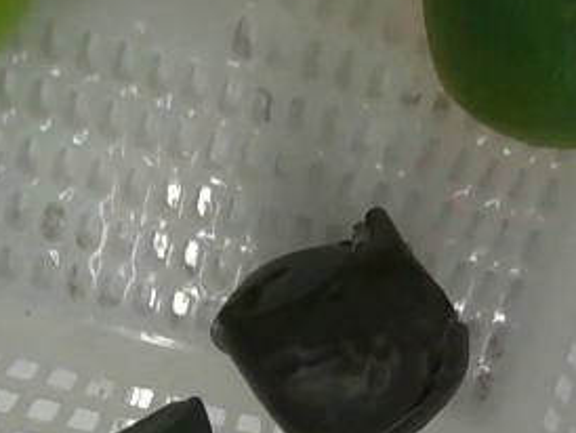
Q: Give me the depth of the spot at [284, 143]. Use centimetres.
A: About 23.9 cm
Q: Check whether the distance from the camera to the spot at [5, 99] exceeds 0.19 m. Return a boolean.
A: True
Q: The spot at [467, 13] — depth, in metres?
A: About 0.184 m
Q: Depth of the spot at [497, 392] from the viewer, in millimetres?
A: About 251 mm
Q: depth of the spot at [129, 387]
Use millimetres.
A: About 238 mm
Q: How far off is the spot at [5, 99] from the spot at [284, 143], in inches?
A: About 2.9 in
